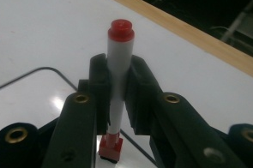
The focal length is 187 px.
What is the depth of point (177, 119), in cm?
6.0
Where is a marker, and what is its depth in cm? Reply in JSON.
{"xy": [118, 78], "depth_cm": 9.1}
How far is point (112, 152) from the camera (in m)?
0.132
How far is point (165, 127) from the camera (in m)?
0.062
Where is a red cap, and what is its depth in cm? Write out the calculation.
Pixel: (122, 32)
Endpoints: (121, 19), (121, 42)
Size in pixels = 42 - 19 = 23 px
Real size ≈ 1.0 cm
Depth = focal length × real size / size in pixels = 187 × 1.0 / 23 = 8.1 cm
